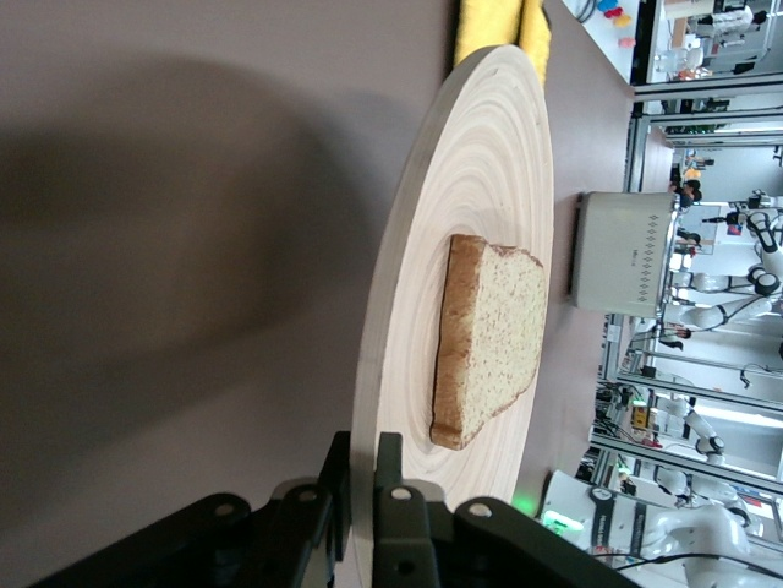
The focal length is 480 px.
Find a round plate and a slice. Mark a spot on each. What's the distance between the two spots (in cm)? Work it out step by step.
Round plate: at (477, 177), depth ~ 24.8 cm
Slice: at (493, 315), depth ~ 27.1 cm
Difference in the image plane ~ 7.4 cm
Depth difference = 27.1 - 24.8 = 2.3 cm
Distance = sqrt(difference in the image plane**2 + depth difference**2) = sqrt(7.4**2 + 2.3**2) = 7.7 cm
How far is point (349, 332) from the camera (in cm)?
34.4
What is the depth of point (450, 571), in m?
0.11
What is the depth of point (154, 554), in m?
0.10
